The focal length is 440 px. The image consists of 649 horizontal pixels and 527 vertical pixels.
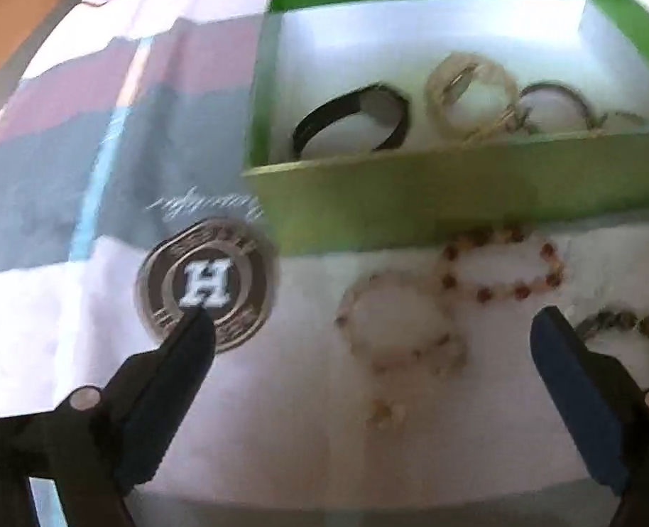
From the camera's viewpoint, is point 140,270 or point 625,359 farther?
point 140,270

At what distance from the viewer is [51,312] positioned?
23.7 cm

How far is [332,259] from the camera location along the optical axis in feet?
0.76

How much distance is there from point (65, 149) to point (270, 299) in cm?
23.9

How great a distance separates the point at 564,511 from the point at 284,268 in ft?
0.61

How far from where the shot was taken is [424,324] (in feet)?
0.68

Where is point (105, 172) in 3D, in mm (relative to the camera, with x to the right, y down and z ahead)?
(-165, -61, 292)

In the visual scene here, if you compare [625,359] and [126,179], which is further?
[126,179]

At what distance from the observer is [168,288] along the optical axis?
23.6 centimetres

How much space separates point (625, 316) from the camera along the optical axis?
0.19m

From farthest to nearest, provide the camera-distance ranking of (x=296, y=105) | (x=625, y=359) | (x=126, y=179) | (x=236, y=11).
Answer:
(x=236, y=11), (x=296, y=105), (x=126, y=179), (x=625, y=359)

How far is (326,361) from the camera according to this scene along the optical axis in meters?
0.21

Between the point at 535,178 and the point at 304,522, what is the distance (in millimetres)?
190

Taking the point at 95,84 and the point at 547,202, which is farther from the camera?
the point at 95,84

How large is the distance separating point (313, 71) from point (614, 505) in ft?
1.12

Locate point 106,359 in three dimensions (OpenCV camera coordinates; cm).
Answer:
(-11.4, 5.3, 20.5)

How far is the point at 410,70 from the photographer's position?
11.84 inches

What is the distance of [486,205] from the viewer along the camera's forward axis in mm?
204

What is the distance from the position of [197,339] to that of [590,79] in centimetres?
33.4

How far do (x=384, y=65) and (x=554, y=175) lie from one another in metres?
0.18

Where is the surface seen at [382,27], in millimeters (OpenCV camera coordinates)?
(44, -190, 314)

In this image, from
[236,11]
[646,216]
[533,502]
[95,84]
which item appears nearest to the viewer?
[533,502]

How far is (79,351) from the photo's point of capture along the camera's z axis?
20.1cm
